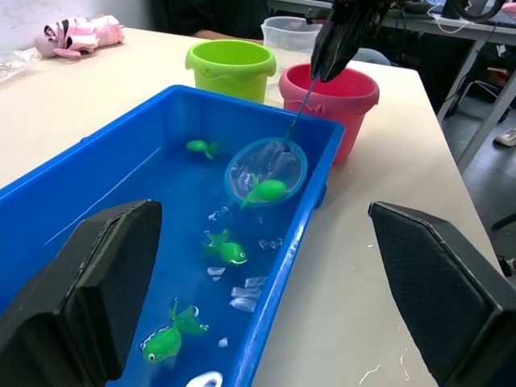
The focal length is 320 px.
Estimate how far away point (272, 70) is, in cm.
39.4
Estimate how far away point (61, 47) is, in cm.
60.4
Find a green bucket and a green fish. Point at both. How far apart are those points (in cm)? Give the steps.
Green bucket: at (230, 68), depth: about 36.3 cm
Green fish: at (231, 253), depth: about 24.3 cm
Gap across the image: about 19.1 cm
Depth gap = 36.3 - 24.3 = 12.0 cm
Total distance = sqrt(gap across the image^2 + depth gap^2) = sqrt(19.1^2 + 12.0^2) = 22.6 cm
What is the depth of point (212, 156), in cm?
36.9
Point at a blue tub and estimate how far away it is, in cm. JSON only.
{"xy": [151, 132], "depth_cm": 32.1}
